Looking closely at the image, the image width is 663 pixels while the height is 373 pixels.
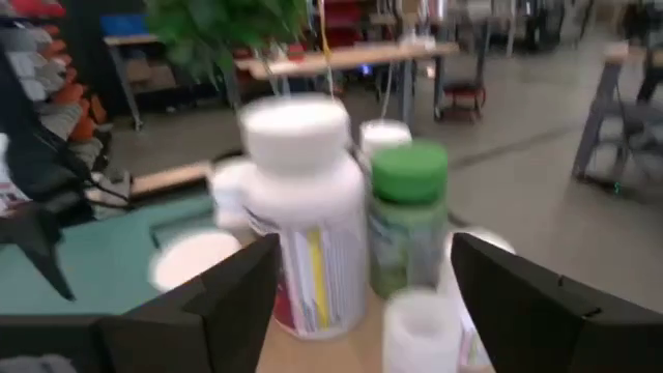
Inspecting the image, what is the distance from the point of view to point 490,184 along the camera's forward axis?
214.2 cm

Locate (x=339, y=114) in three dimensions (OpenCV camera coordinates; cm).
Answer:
(0.3, -3.4, 15.3)

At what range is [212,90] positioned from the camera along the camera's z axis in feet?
12.989

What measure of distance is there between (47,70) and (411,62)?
272.6cm

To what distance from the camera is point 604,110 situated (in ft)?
6.336

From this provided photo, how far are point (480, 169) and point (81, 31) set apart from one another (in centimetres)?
376.1

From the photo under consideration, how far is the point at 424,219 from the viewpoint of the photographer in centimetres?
18.4

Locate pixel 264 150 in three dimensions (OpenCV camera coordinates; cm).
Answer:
(-3.0, -1.7, 14.9)

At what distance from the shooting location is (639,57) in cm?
165.6

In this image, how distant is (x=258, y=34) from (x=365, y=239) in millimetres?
323

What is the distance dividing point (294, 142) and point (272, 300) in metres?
0.071

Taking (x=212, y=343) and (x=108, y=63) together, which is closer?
(x=212, y=343)

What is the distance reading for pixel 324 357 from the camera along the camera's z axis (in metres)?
0.181

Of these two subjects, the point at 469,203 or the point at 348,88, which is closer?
the point at 469,203

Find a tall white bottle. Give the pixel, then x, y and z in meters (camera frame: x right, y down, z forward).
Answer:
(305, 223), at (-0.013, 0.016, 0.153)

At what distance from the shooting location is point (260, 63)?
2514 mm

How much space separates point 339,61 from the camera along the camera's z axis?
246.0 cm

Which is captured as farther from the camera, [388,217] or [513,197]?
[513,197]

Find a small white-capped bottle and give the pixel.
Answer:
[419,322]
